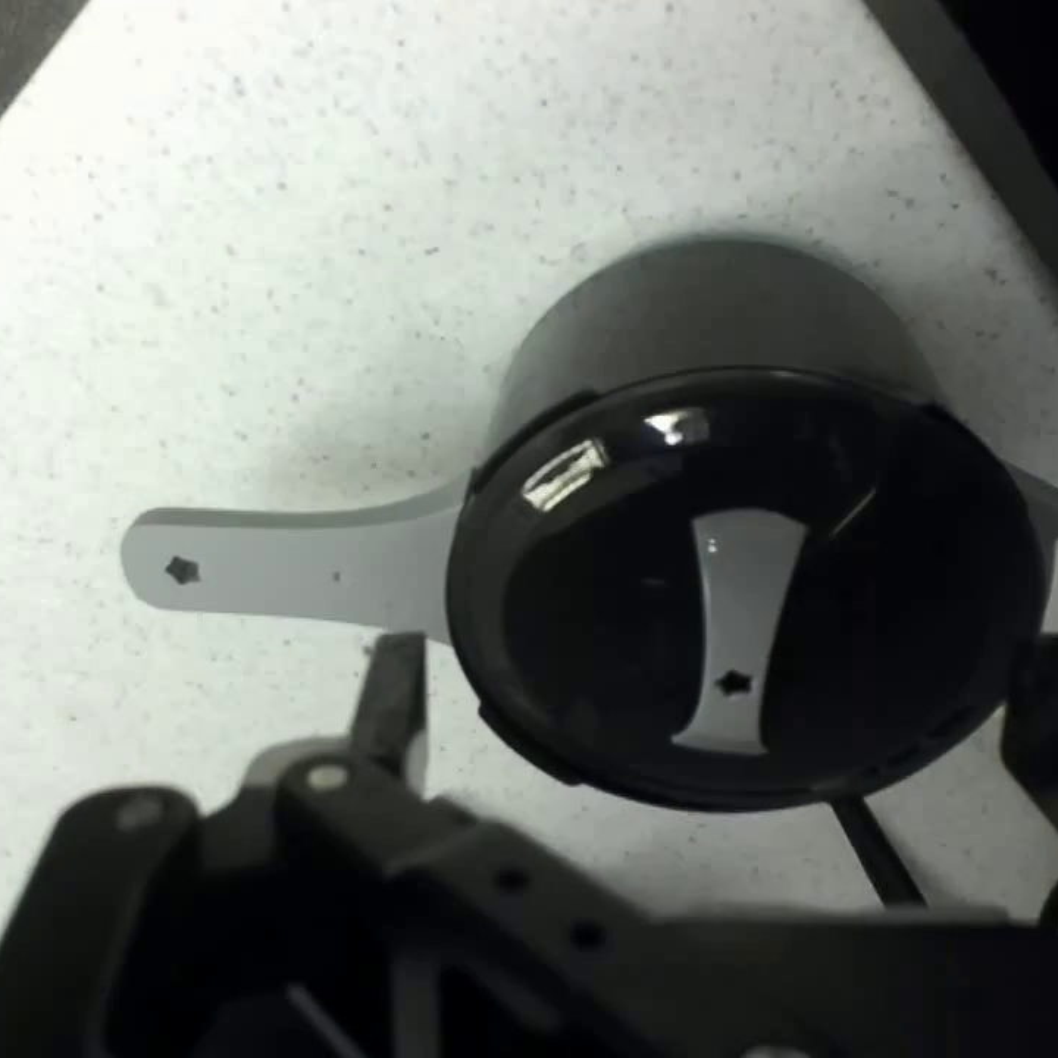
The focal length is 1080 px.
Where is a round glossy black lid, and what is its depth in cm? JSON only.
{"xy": [612, 603], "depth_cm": 20.1}
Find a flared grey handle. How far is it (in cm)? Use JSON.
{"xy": [738, 626], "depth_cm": 19.8}
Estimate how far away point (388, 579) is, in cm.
22.4
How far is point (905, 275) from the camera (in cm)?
25.1
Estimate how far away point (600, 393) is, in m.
0.18
